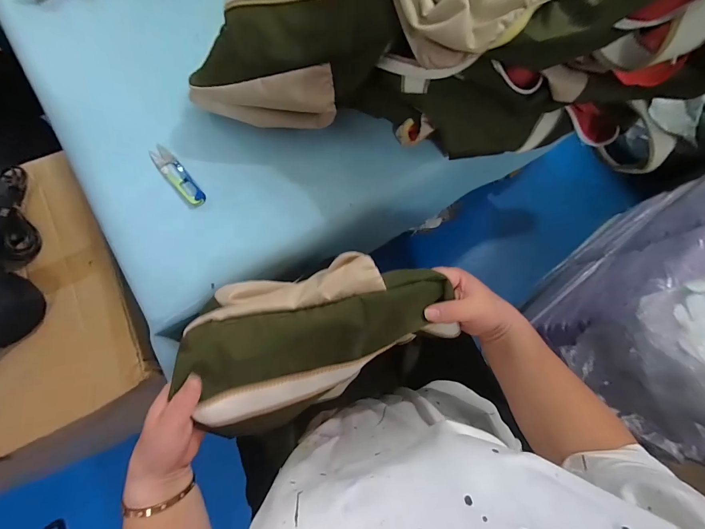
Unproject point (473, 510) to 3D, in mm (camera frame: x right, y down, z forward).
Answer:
(80, 162, 212)

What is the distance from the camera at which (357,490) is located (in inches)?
9.51

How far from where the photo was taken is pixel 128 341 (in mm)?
433

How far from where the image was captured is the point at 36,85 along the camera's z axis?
49.2 centimetres

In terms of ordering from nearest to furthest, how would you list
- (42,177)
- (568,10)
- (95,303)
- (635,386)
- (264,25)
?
(568,10)
(264,25)
(95,303)
(42,177)
(635,386)

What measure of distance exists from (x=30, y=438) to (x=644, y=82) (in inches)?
33.31

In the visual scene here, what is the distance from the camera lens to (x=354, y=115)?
481 mm

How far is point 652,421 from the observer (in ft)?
2.008

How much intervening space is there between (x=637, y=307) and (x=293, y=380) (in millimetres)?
709

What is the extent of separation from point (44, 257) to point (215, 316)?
0.369 meters

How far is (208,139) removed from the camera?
18.68 inches

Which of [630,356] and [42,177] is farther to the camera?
[630,356]

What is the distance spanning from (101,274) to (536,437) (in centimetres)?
59.9

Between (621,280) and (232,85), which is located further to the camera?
(621,280)

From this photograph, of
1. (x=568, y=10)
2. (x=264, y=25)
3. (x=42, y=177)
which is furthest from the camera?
(x=42, y=177)

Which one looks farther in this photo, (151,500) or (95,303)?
(95,303)

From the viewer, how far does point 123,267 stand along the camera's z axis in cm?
41.5

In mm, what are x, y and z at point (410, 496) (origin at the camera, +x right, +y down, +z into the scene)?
(41, 164, 228)

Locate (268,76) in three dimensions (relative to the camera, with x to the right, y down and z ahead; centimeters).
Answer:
(-10.4, -23.3, 39.7)

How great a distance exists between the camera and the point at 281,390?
1.038ft

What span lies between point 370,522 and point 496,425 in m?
0.331

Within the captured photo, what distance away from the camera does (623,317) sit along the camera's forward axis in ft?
2.158

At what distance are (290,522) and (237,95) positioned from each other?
45.0 cm
